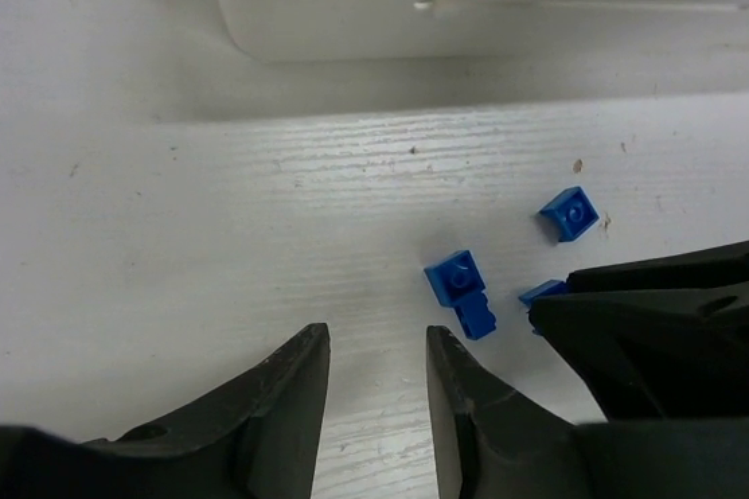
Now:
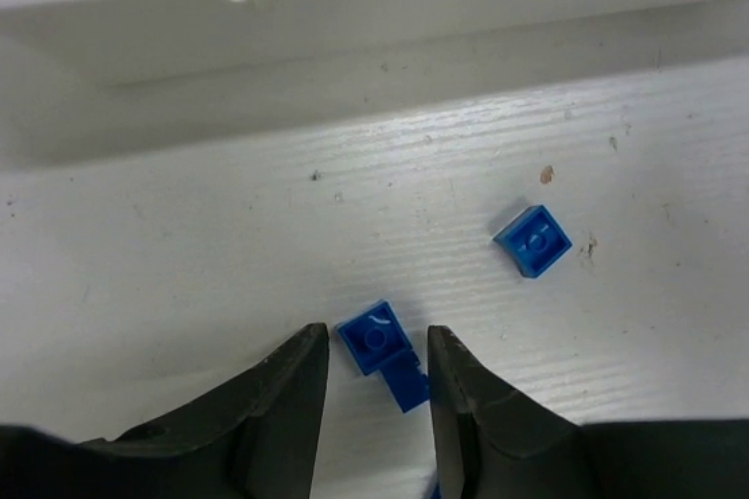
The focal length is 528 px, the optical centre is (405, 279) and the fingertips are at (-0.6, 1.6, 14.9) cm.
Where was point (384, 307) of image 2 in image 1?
[466, 255]
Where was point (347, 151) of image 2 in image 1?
[438, 133]
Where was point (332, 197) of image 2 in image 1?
[423, 168]
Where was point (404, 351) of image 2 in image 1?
[477, 291]
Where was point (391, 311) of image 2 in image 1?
[472, 258]
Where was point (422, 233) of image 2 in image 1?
[487, 203]
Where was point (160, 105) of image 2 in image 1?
[298, 83]
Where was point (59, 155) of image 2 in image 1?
[216, 113]
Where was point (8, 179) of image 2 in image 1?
[173, 128]
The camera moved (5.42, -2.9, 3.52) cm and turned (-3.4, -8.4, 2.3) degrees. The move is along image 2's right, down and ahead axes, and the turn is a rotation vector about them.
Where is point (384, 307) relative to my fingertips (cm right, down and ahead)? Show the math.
In image 1: (466, 255)
Lens distortion: small
Without the rotation = (466, 255) rotated by (3.4, 8.4, -2.3) degrees = (545, 218)
Parallax in x = 545 - 384 = 161 px
Pixels from centre = 545 - 405 = 140 px
Depth = (focal length × move right - pixels from centre × move ahead) / parallax = (528 × 5.42 - 140 × 3.52) / 161 = (2861.76 - 492.8) / 161 = 2368.96 / 161 = 14.7 cm
Right of the camera = (x - centre x) × depth / focal length = (384 - 405) × 14.7 / 528 = -0.6 cm
Down from the camera = (y - centre y) × depth / focal length = (307 - 279) × 14.7 / 528 = 0.8 cm
Offset = (right, down, depth) - fingertips = (-0.6, 0.8, 14.7) - (-0.6, 1.6, 14.9) = (0.0, -0.8, -0.2) cm
If I closed now, would that point be between the fingertips? yes
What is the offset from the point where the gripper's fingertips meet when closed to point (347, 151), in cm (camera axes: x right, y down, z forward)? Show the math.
In image 1: (438, 133)
Lens distortion: small
Without the rotation = (438, 133) rotated by (3.4, 8.4, -2.3) degrees = (512, 93)
Parallax in x = 512 - 347 = 165 px
Pixels from centre = 512 - 405 = 107 px
Depth = (focal length × move right - pixels from centre × move ahead) / parallax = (528 × 5.42 - 107 × 3.52) / 165 = (2861.76 - 376.64) / 165 = 2485.12 / 165 = 15.1 cm
Right of the camera = (x - centre x) × depth / focal length = (347 - 405) × 15.1 / 528 = -1.7 cm
Down from the camera = (y - centre y) × depth / focal length = (151 - 279) × 15.1 / 528 = -3.7 cm
Offset = (right, down, depth) - fingertips = (-1.7, -3.7, 15.1) - (-0.6, 1.6, 14.9) = (-1.1, -5.3, 0.2) cm
If I closed now, would that point be between the fingertips? no
